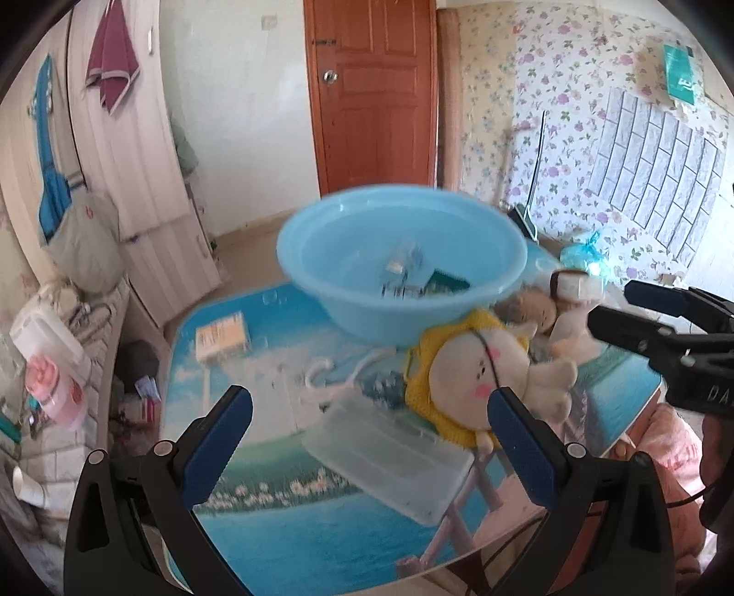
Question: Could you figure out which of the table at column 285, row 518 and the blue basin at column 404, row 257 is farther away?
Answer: The blue basin sits farther back.

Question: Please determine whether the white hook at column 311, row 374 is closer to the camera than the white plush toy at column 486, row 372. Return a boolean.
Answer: false

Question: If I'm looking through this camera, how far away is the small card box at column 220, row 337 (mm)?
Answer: Its depth is about 271 millimetres.

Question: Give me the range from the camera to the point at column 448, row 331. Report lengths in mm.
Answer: Looks like 224 millimetres.

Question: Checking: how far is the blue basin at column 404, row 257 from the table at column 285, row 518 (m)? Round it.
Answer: roughly 0.31 metres

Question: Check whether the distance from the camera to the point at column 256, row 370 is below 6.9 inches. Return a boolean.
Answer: false

